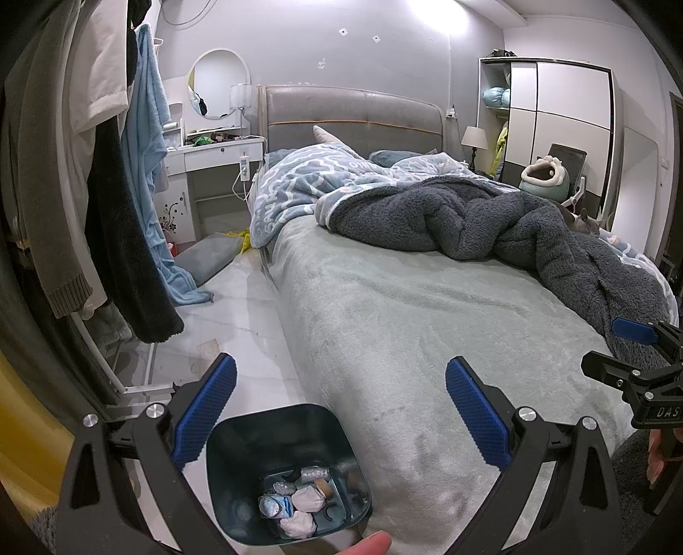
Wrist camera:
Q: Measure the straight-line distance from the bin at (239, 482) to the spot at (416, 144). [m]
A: 2.253m
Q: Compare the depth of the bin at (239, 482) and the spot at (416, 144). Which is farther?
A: The spot at (416, 144)
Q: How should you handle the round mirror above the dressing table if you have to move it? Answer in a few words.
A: Gently, with a secure grip.
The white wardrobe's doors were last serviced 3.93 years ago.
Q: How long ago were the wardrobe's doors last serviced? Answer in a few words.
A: 3.93 years ago
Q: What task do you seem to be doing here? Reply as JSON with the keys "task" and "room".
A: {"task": "tidying up and collecting rubbish", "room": "bedroom"}
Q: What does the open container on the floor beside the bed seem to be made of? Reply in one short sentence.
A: It seems to be made of dark plastic.
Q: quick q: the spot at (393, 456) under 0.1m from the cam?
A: No
